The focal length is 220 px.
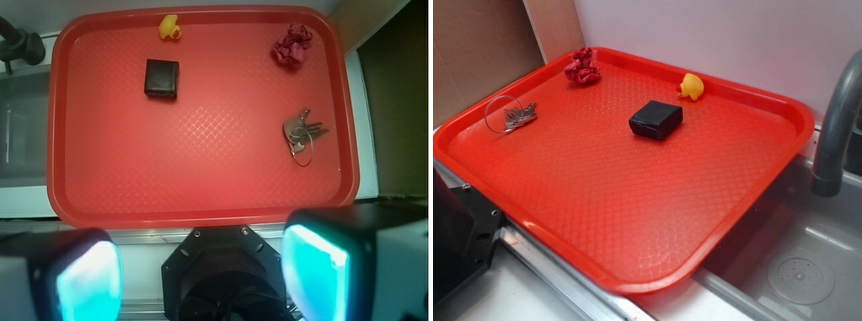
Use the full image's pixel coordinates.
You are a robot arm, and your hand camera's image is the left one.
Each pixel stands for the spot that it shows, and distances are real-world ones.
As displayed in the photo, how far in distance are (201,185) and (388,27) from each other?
32.3 centimetres

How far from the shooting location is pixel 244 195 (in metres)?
0.294

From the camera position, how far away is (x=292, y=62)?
0.293 meters

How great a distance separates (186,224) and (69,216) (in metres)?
0.152

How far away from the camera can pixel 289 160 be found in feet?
0.979

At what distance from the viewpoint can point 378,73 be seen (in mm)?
287

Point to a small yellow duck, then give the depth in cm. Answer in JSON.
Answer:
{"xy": [169, 27], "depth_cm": 29.6}

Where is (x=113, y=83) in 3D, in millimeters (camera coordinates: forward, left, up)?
(304, 127, 112)

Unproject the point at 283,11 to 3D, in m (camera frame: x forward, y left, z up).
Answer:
(0.302, -0.115, 0.218)

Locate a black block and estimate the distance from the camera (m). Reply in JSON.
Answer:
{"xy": [161, 76], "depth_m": 0.284}

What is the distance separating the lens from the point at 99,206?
0.289 metres

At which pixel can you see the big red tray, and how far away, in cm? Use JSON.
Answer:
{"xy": [201, 181], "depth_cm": 29.5}

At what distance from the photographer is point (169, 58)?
1.013 ft

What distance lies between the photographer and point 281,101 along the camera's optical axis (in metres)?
0.305

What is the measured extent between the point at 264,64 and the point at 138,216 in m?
0.272

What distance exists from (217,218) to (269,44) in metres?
0.258

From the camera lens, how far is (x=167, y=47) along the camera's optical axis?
31.0 centimetres

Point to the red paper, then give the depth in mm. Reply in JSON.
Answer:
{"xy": [293, 45], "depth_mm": 275}
